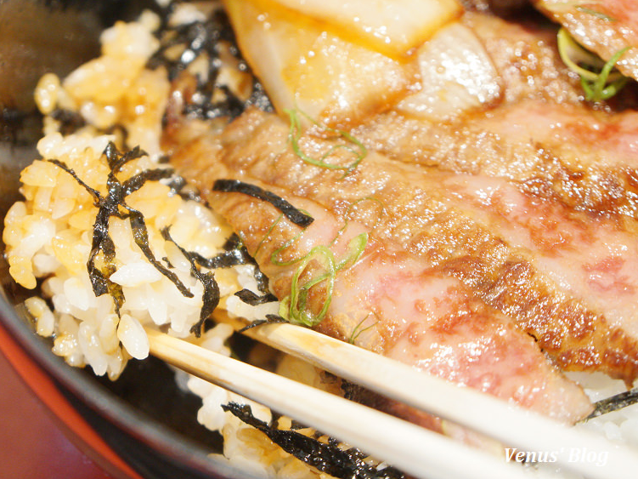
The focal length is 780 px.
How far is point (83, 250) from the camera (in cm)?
12.2
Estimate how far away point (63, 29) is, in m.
0.149
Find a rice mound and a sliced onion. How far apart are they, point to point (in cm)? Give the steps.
Rice mound: pixel (75, 217), depth ≈ 12.3 cm
Sliced onion: pixel (313, 64), depth ≈ 13.9 cm
Gap across the image ≈ 4.7 cm
Depth gap = 13.9 − 12.3 = 1.6 cm
Straight-line distance = √(gap across the image² + depth gap²) = √(4.7² + 1.6²) = 5.0 cm
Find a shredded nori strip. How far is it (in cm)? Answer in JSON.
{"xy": [115, 210], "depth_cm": 12.3}
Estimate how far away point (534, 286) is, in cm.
11.4
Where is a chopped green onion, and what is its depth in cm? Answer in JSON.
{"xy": [323, 161], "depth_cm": 13.0}
